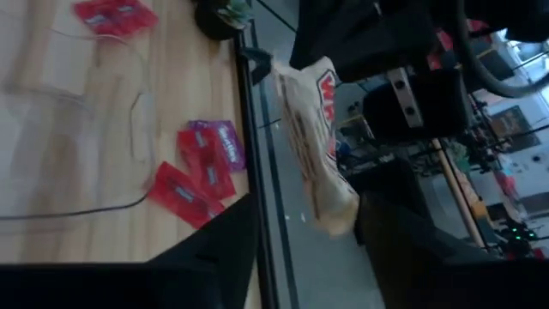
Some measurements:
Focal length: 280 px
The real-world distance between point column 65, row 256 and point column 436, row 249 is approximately 31.2 centimeters.
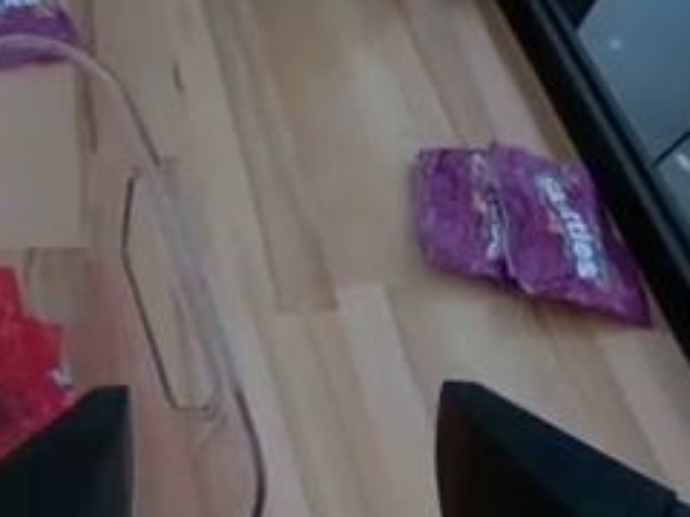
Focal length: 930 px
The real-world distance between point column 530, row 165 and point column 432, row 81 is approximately 7.1 centimeters.
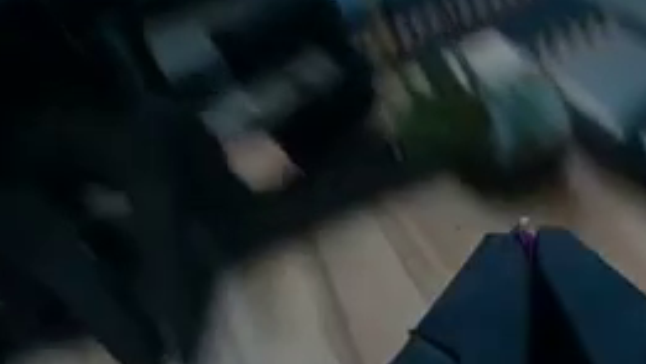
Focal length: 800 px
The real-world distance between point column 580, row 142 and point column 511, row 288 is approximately 59.0 centimeters.
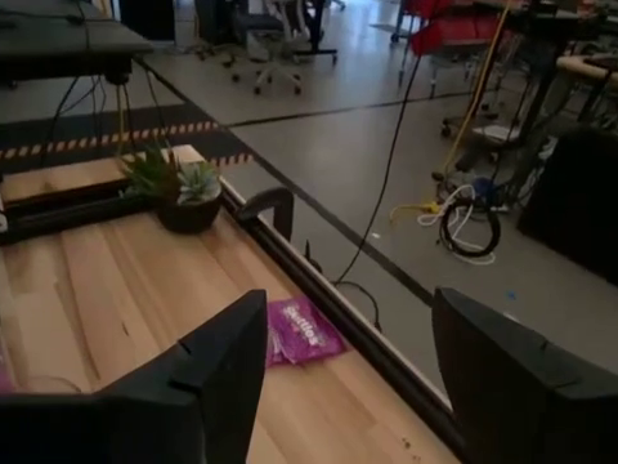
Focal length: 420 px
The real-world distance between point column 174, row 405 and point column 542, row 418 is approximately 5.3 centimeters.
